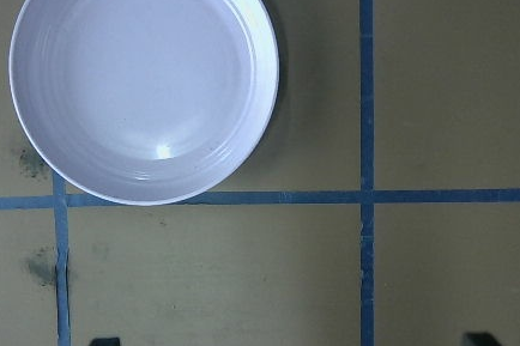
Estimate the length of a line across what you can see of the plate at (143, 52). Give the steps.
Actual size ≈ 19.6 cm
Opposite edges: (8, 67), (277, 67)
Apparent size = 277 - 8 = 269 px
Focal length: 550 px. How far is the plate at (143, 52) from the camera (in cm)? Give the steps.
Distance = focal length × actual size / apparent size = 550 × 19.6 / 269 = 40.1 cm
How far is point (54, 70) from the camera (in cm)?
42.1
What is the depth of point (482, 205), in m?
0.416
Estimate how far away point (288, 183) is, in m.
0.424
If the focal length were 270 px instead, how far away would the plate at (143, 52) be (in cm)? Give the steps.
Distance = focal length × actual size / apparent size = 270 × 19.6 / 269 = 19.7 cm
